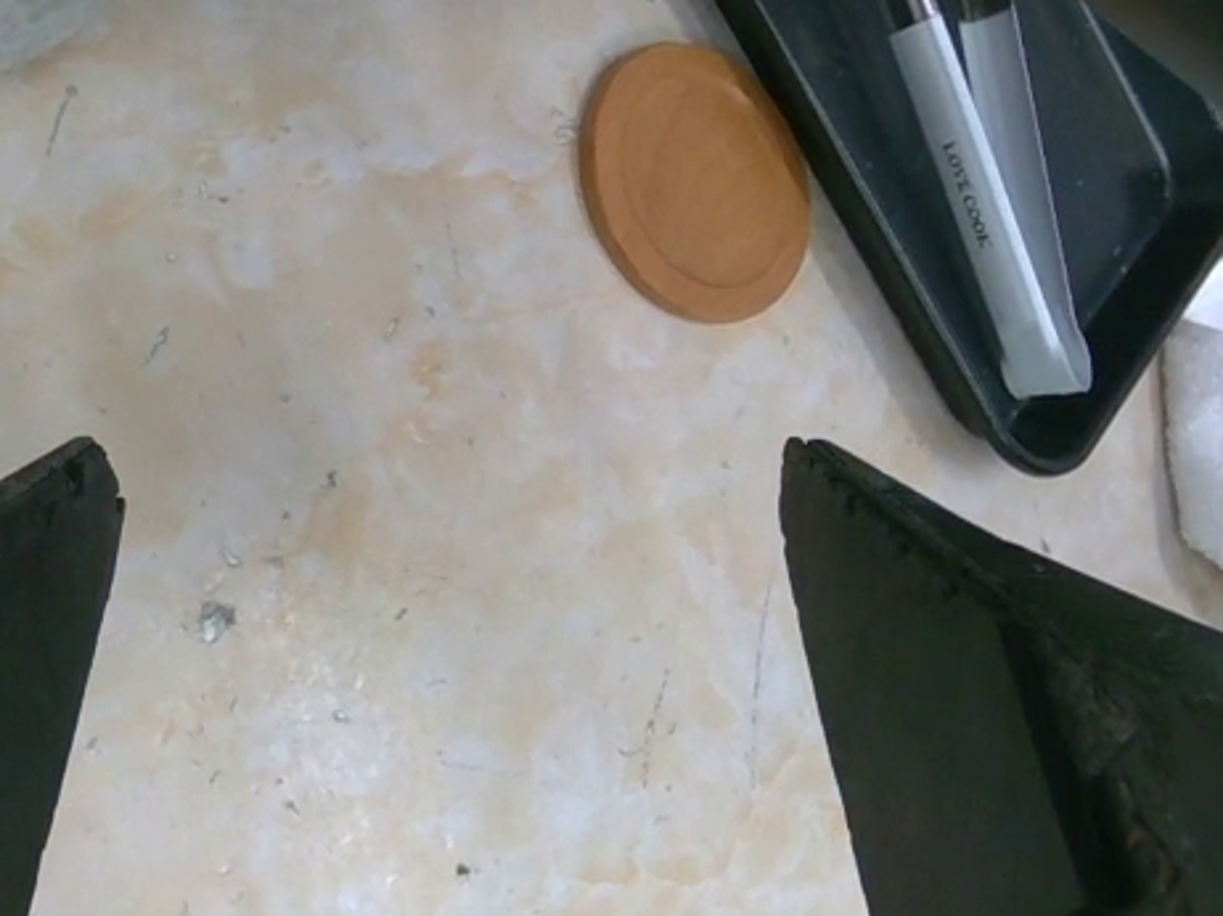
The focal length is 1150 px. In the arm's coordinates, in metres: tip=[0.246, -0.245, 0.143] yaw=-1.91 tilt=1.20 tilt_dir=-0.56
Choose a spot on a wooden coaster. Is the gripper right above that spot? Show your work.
Wooden coaster: at (697, 186)
Spot straight below the gripper: (169, 542)
Error right in the picture: about 0.155 m
Error up in the picture: about 0.115 m
Picture right, in the arm's axes = (cos(yaw), sin(yaw)) = (cos(-1.91), sin(-1.91)) = (-0.333, -0.943)
Picture up, in the arm's axes = (-sin(yaw), cos(yaw)) = (0.943, -0.333)
Move = error right * picture right + error up * picture up = 0.155 * (-0.333, -0.943) + 0.115 * (0.943, -0.333) = (0.057, -0.184) m
Goal = tip + move = (0.246, -0.245) + (0.057, -0.184) = (0.303, -0.429) m
Length of the move = sqrt(0.057^2 + (-0.184)^2) = 0.193 m
Lined up (within 0.02 m)? 0.193 >= 0.02, so no
